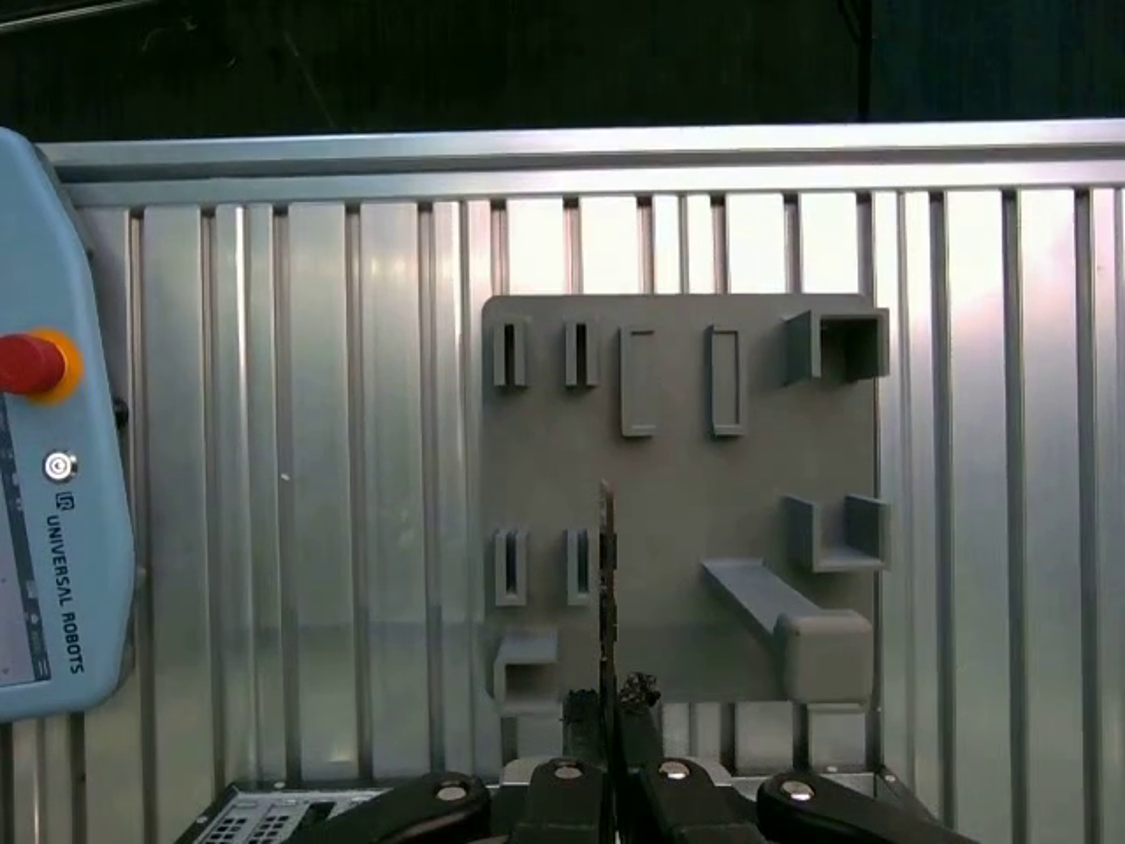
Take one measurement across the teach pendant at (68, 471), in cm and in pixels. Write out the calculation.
Real size ≈ 25.5 cm
Edge pixels: (68, 204), (68, 713)
Apparent size = 713 - 204 = 509 px
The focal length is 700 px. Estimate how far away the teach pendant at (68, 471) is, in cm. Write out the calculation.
Depth = focal length * real size / apparent size = 700 * 25.5 / 509 = 35.1 cm
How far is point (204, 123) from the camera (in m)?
1.15
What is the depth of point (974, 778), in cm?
37.4
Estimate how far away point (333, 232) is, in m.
0.38
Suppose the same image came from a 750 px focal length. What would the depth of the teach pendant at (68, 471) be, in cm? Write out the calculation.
Depth = focal length * real size / apparent size = 750 * 25.5 / 509 = 37.6 cm
